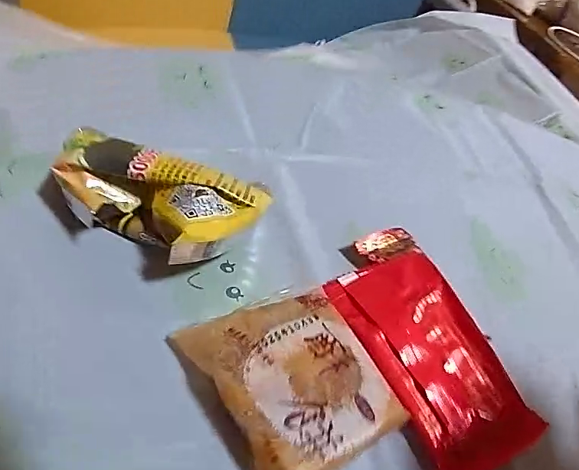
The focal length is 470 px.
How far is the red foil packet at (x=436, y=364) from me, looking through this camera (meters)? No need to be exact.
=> The depth is 0.20 m.
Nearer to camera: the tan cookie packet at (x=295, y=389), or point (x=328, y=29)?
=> The tan cookie packet at (x=295, y=389) is closest.
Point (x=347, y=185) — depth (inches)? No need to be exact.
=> The depth is 12 in.
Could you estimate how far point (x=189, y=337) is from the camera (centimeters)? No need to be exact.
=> I'd say 18 cm.
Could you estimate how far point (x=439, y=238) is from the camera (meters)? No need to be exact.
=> About 0.29 m.
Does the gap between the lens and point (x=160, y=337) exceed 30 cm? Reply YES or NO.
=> NO
